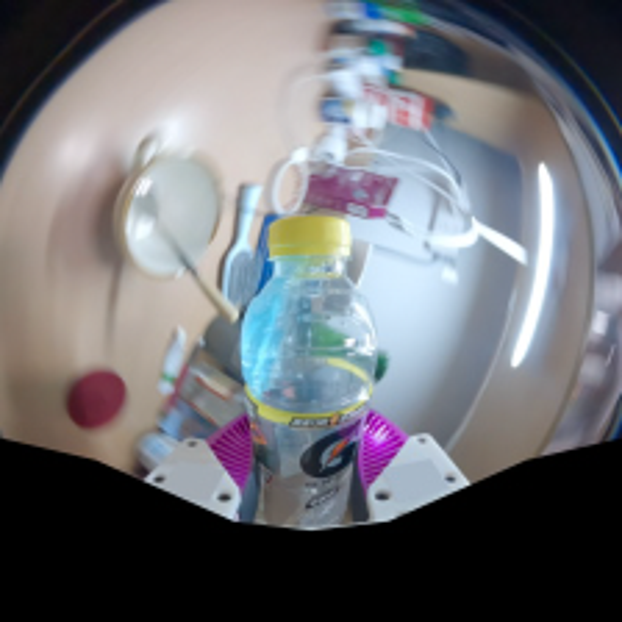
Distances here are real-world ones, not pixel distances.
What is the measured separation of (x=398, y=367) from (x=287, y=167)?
1.588 ft

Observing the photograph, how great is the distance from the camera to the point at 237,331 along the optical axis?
12.59 inches

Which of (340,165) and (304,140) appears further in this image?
(340,165)

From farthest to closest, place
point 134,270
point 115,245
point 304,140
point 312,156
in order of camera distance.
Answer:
point 312,156 → point 304,140 → point 134,270 → point 115,245

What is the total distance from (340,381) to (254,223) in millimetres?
309

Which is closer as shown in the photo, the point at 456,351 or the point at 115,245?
the point at 115,245

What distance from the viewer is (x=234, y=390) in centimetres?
31.0

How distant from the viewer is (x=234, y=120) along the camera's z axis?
8.09 inches

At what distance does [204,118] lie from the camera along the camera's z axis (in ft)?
0.554

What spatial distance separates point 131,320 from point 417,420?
605mm

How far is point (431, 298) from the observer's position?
0.527m

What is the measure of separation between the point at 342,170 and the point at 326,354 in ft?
1.418

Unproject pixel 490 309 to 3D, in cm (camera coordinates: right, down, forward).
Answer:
(43.1, 0.0, 47.2)

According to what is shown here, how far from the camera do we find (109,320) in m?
0.173

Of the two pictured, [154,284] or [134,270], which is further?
[154,284]

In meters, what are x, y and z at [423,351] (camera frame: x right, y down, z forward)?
(0.262, 0.098, 0.526)

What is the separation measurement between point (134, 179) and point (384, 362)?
371mm

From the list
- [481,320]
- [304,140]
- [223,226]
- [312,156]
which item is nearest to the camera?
[223,226]

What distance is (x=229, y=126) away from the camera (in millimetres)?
204

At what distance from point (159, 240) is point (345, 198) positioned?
32.3 cm

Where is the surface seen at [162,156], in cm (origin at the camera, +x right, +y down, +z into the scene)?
(-10.0, -10.2, 11.2)

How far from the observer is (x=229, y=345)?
31.4cm

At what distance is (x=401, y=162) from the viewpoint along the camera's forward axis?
518 mm
